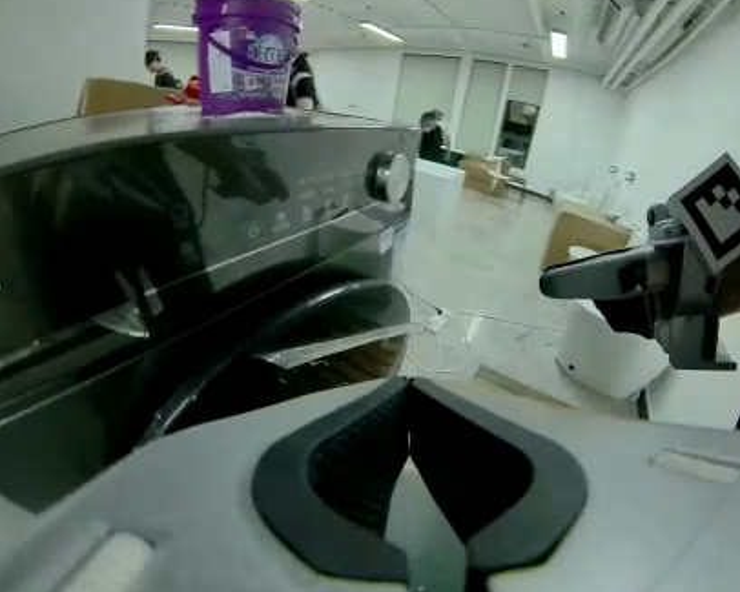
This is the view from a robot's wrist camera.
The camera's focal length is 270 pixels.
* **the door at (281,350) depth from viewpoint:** 22.0 cm
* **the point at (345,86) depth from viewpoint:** 488.6 cm
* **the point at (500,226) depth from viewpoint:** 309.9 cm
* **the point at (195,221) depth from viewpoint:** 16.0 cm
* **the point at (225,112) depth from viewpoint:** 31.1 cm
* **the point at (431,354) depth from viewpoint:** 147.7 cm
